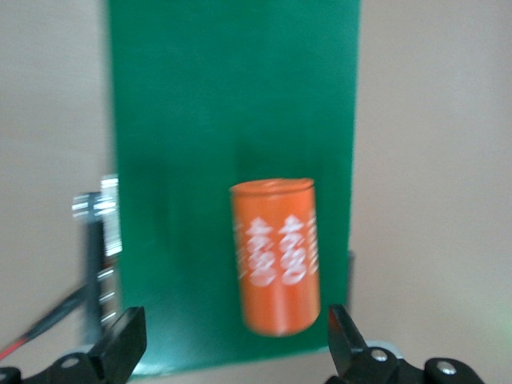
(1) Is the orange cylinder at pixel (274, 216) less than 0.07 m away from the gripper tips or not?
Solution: yes
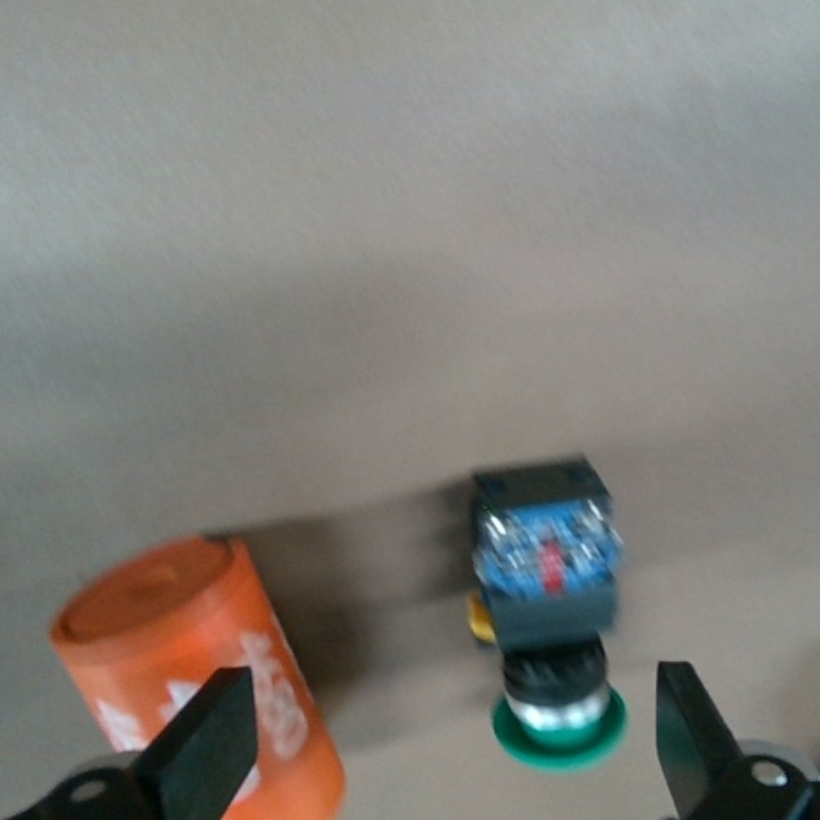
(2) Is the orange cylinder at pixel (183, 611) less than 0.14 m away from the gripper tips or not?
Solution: yes
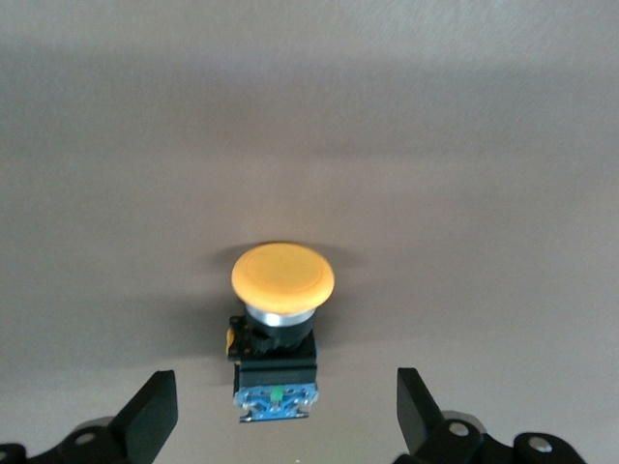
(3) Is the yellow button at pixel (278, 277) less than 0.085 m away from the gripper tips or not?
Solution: yes
